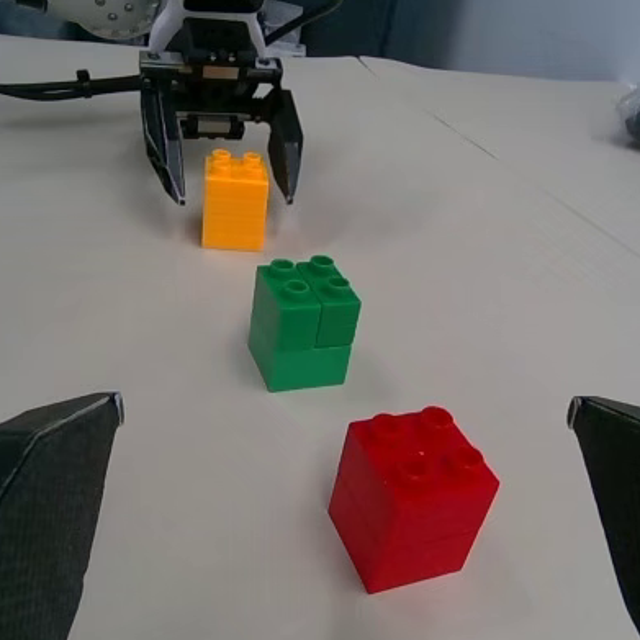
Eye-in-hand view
Question: To approach the yellow-orange cube at [238, 180] from the side away from the green cube at [339, 320], do I come in from the left or right, in the camera view?
Answer: Left.

Question: To wedge a folded napkin into the gap between the red cube at [416, 488] and the yellow-orange cube at [238, 180], which side of the red cube at [416, 488] should it go against, from the camera's view: left or right?
Answer: Left.

Question: A gripper starting at the camera moves straight at a fixed speed. Which of the red cube at [416, 488] or the yellow-orange cube at [238, 180] takes less time to reach?
Answer: The red cube.

Question: Sorting the yellow-orange cube at [238, 180] and the red cube at [416, 488] by pixel row counted from the top, smallest first, which ends up first in the list: the yellow-orange cube at [238, 180] or the red cube at [416, 488]?
Answer: The yellow-orange cube.

Question: Measuring in pixels up from the bottom edge of the photo, is the red cube at [416, 488] at a lesser height than the yellow-orange cube at [238, 180]?
Answer: Yes.

Question: If you ran a tape measure from the lens to each object, which of the red cube at [416, 488] or the yellow-orange cube at [238, 180] would give the larger reading?
Answer: The yellow-orange cube.

